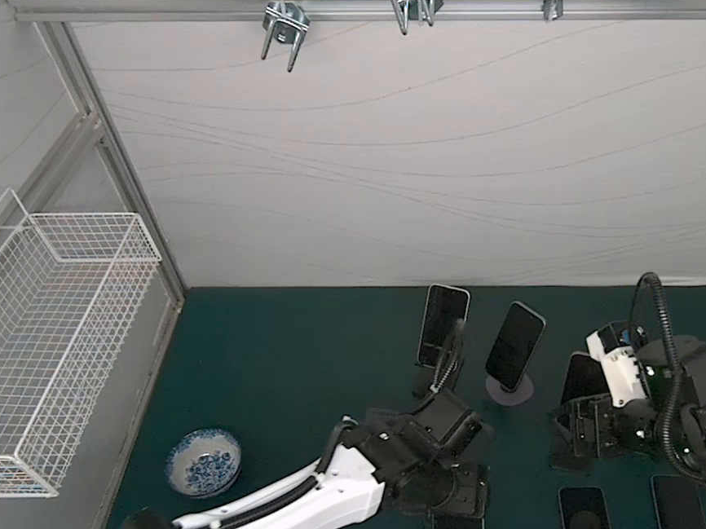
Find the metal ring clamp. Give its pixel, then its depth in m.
(553, 6), 0.800 m
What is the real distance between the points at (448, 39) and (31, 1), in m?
0.558
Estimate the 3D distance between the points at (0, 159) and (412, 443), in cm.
65.9
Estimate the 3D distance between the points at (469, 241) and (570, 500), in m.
0.522
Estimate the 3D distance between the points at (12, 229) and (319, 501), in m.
0.566
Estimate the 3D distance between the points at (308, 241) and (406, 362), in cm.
32.1
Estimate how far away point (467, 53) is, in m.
0.898
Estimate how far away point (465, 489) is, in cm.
73.4
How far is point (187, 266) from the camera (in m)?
1.233
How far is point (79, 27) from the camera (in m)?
0.846
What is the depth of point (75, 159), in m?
0.871
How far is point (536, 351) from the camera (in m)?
0.976
